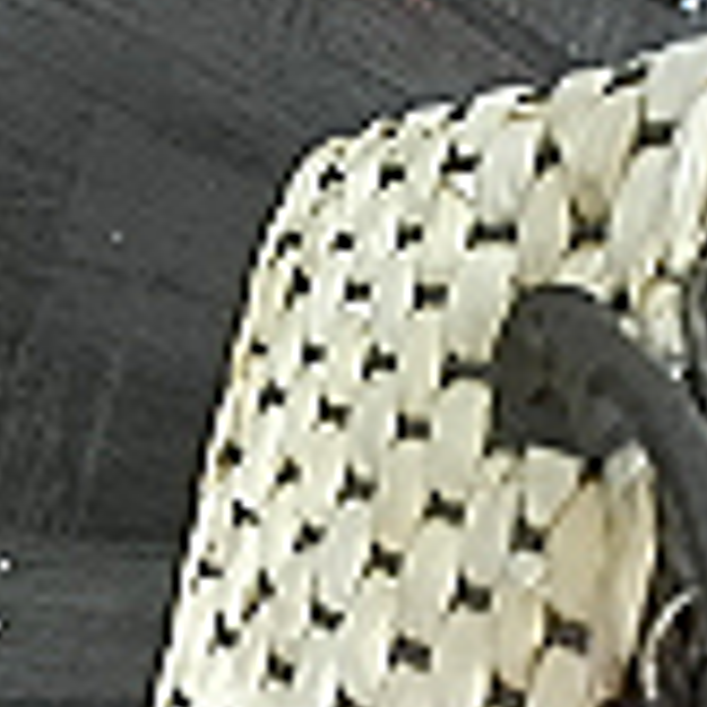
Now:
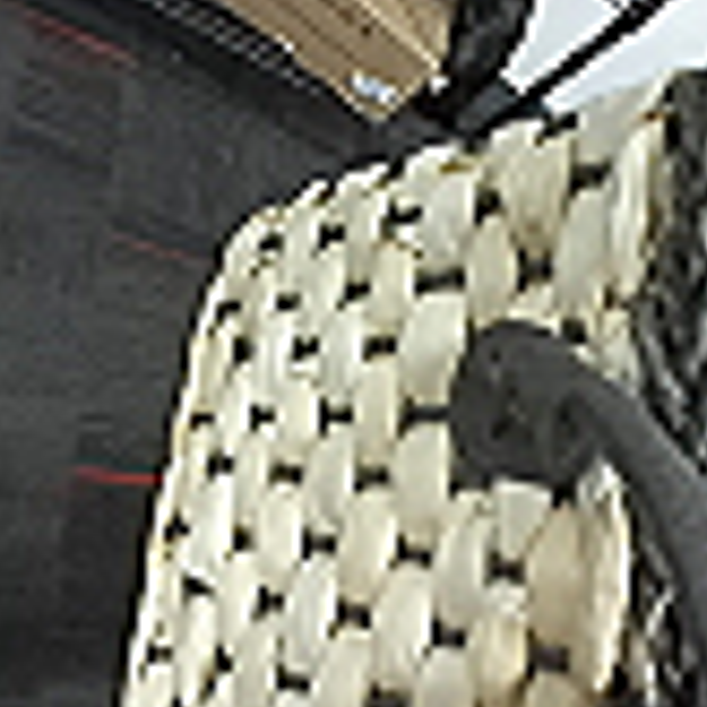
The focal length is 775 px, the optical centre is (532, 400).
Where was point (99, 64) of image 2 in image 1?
out of view
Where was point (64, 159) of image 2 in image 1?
out of view
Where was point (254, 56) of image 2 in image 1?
out of view
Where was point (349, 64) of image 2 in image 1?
out of view
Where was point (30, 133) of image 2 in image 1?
out of view
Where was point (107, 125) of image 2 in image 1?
out of view
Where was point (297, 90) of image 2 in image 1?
out of view
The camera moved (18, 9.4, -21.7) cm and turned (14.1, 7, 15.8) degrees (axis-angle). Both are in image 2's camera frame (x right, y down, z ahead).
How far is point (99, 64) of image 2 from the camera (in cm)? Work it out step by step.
Match in image 1: out of view, so can't triangulate
Depth ≈ 102.4 cm
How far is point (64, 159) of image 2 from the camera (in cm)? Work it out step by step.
Match in image 1: out of view, so can't triangulate
Depth ≈ 94.6 cm
